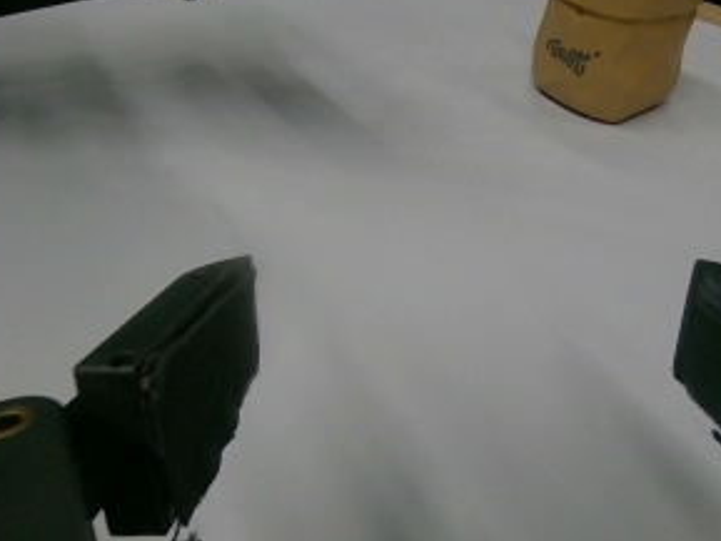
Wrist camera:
| farther-by the spot at pixel [532, 205] vs the spot at pixel [507, 499] | 9 cm |
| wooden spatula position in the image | No wooden spatula in view |
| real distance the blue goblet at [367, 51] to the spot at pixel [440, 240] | Can't see any blue goblet |
